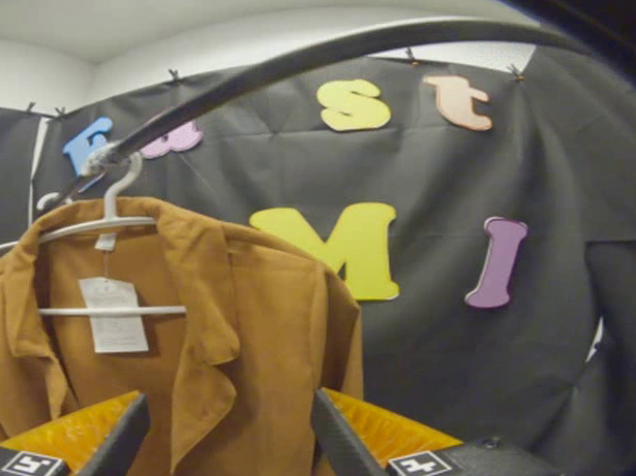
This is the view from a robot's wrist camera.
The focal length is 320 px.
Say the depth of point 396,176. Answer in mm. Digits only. 695
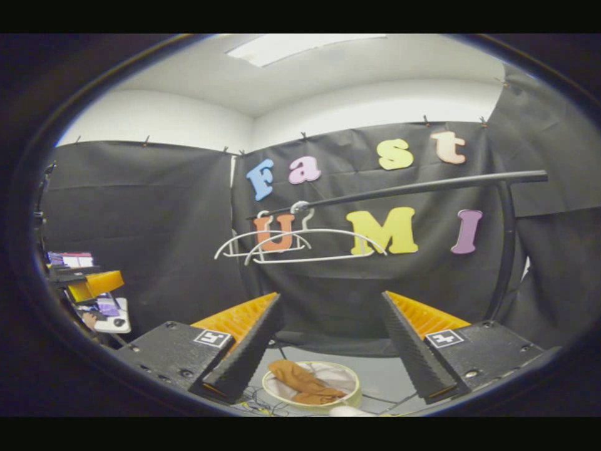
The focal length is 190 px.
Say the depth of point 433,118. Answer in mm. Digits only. 712
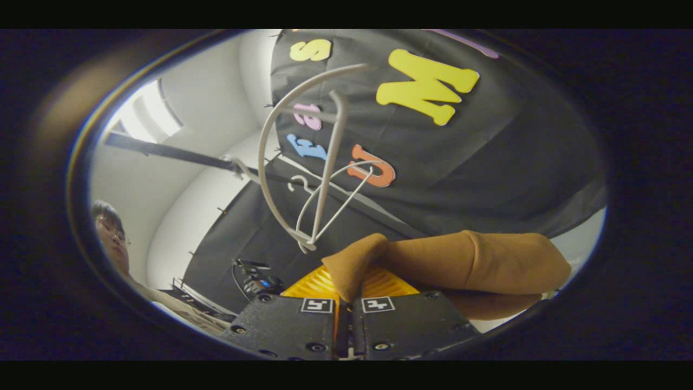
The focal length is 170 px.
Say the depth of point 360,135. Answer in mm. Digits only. 729
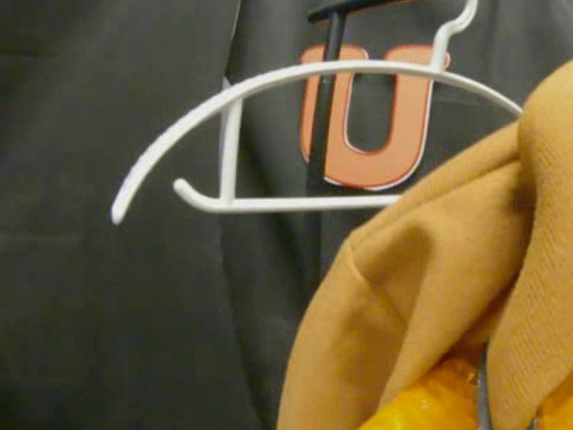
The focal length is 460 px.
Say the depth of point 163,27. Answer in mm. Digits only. 798
